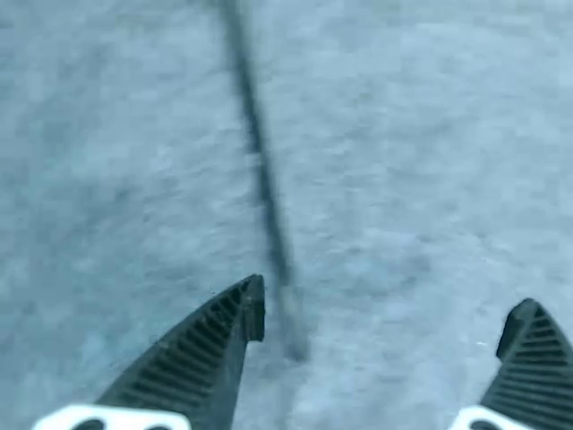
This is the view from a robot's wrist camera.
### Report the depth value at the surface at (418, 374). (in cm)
The depth is 13.5 centimetres.

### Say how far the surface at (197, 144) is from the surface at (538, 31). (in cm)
Around 13.1 centimetres, point to point.

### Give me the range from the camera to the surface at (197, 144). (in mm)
About 136 millimetres.

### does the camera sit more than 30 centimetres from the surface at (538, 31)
No

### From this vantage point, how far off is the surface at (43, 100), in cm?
13.4 centimetres from the camera.

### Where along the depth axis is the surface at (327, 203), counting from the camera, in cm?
13.8 centimetres from the camera.

